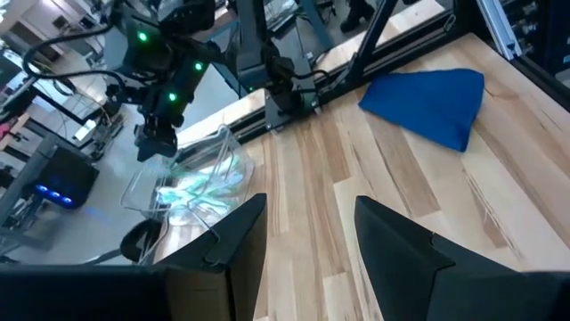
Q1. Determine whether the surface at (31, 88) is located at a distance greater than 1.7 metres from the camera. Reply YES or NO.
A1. YES

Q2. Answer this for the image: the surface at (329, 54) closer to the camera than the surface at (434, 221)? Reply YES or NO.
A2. NO

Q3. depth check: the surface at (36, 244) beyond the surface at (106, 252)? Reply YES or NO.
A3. YES

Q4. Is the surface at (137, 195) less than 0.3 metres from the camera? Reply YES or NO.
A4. NO

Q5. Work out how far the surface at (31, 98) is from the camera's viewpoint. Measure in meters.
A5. 3.48

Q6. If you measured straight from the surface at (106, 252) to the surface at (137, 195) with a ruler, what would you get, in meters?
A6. 2.31

